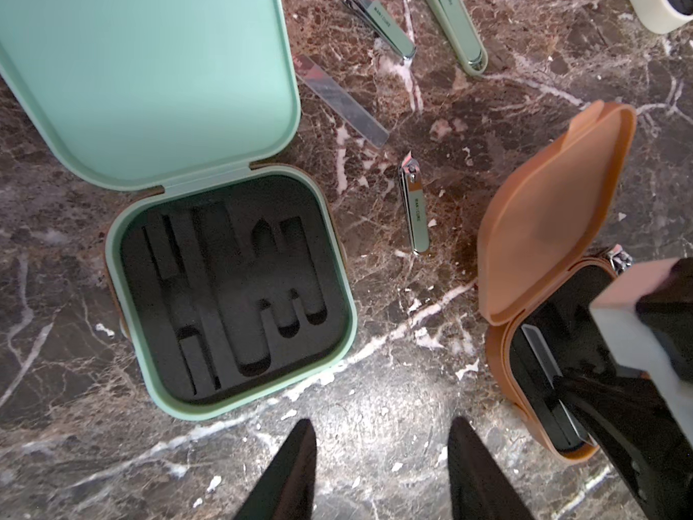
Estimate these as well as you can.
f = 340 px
the empty mint case at 120,50 distance (gripper tips) ... 16.7 centimeters
